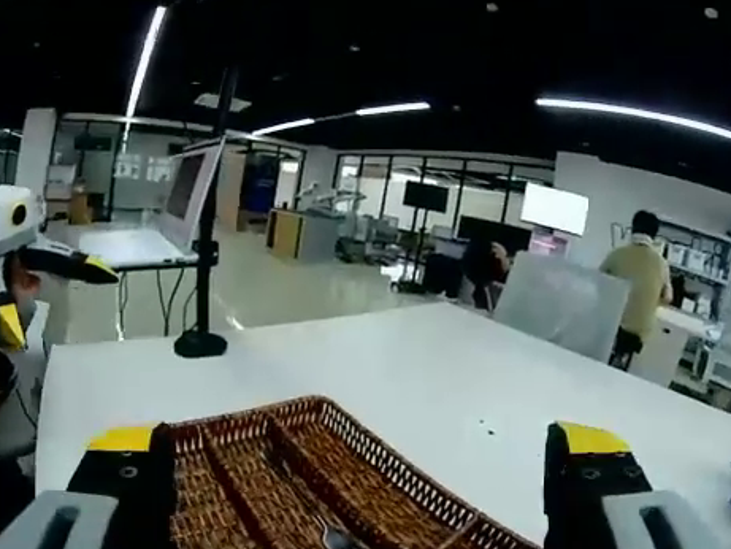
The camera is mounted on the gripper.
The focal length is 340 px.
The small utensil at 335,537 and the spot at 508,287: which of them is farther from the lens?
spot at 508,287
Judging from the image, how far is the small utensil at 335,537 from the spot at 359,262? Report lengths in m.
5.36
How far is the spot at 119,200 from where the picture was taken? Report lengths in m.
4.66
At what distance from the camera does the spot at 359,262 appear? Report lengths in m.
5.58
Is the spot at 395,524 less than 0.5 m out from the lens? Yes or no?
Yes
